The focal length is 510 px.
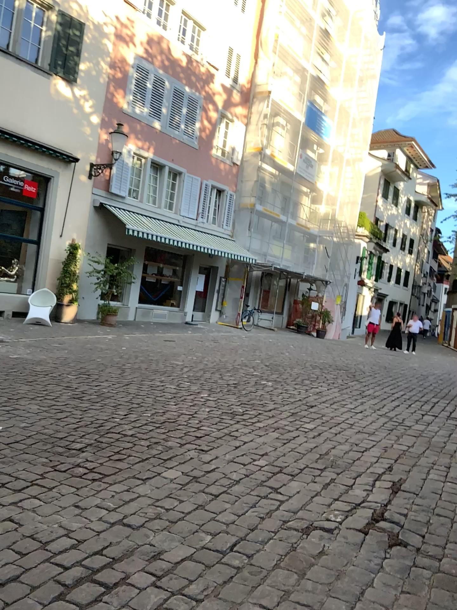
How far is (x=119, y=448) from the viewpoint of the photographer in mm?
4012

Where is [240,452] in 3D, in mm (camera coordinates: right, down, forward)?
(105, 1269, 4184)

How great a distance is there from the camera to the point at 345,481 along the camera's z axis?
3686mm

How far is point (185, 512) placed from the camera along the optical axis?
294 centimetres

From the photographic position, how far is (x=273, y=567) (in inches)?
94.7

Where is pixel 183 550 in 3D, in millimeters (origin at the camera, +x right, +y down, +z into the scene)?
(-218, 1237, 2498)

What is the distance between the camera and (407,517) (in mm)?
3113

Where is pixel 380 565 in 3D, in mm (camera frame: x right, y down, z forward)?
(757, 1315, 2514)

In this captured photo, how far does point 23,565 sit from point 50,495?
759 millimetres

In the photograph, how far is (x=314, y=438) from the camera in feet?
15.9

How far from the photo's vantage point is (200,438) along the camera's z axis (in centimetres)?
450

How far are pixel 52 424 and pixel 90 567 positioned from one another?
2374mm

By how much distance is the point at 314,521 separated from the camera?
2.94 m

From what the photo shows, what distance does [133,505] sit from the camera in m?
2.98
